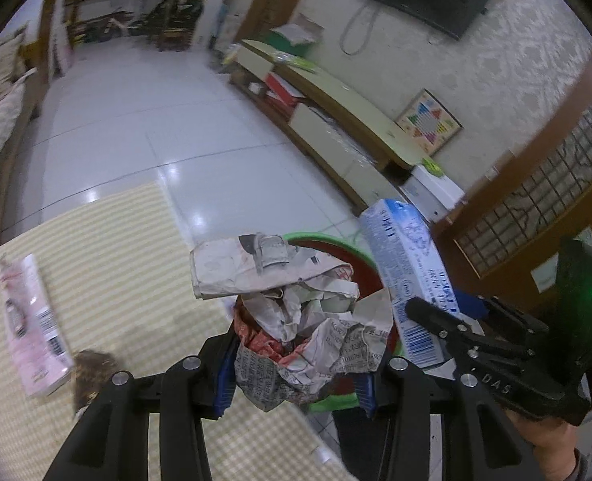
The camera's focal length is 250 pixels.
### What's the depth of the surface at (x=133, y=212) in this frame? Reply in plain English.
The distance from the camera to the surface at (x=133, y=212) is 11.6 in.

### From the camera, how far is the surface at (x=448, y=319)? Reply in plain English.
The surface at (x=448, y=319) sits 5.5 in from the camera.

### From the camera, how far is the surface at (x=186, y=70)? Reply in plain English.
The photo places the surface at (x=186, y=70) at a depth of 63.4 in.

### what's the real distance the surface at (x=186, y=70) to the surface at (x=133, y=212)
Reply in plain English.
The distance of the surface at (x=186, y=70) from the surface at (x=133, y=212) is about 82.2 in.

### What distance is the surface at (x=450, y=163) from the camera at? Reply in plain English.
The estimated depth of the surface at (x=450, y=163) from the camera is 43.4 in.

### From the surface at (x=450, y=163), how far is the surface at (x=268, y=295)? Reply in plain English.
Measured in 3D, the distance from the surface at (x=450, y=163) to the surface at (x=268, y=295) is 54.8 in.

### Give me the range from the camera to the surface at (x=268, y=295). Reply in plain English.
Seen from the camera, the surface at (x=268, y=295) lies at a depth of 3.6 in.

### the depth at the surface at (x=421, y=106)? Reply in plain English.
The surface at (x=421, y=106) has a depth from the camera of 42.4 in.

